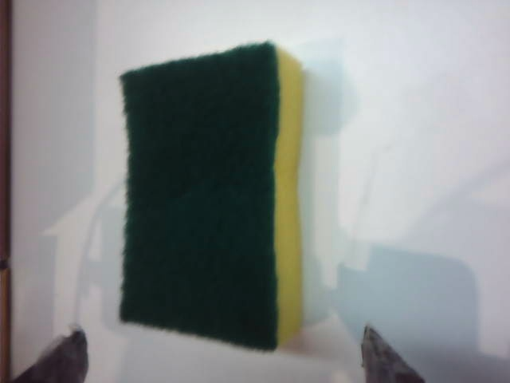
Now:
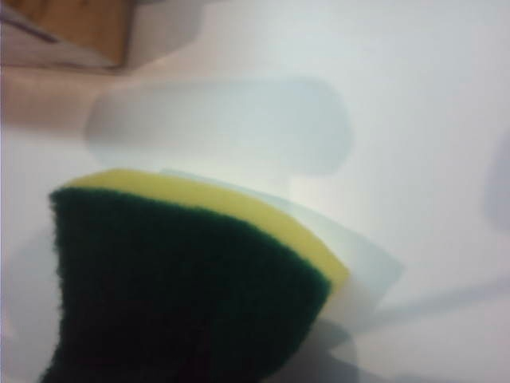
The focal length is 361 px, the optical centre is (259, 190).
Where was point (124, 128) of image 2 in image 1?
out of view
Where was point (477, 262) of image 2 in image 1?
out of view
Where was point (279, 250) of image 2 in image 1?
moved
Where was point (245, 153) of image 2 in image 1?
out of view
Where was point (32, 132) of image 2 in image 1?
out of view
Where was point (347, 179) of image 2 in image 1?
out of view
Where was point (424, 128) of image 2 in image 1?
out of view
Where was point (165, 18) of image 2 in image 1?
out of view
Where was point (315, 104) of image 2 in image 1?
out of view
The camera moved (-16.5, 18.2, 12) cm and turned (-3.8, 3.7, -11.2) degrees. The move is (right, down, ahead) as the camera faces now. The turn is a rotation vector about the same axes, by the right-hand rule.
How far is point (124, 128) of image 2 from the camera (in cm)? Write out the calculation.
In image 1: out of view, so can't triangulate
Estimated depth ≈ 12.1 cm
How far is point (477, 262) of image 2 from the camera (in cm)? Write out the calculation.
In image 1: out of view, so can't triangulate
Estimated depth ≈ 8.1 cm
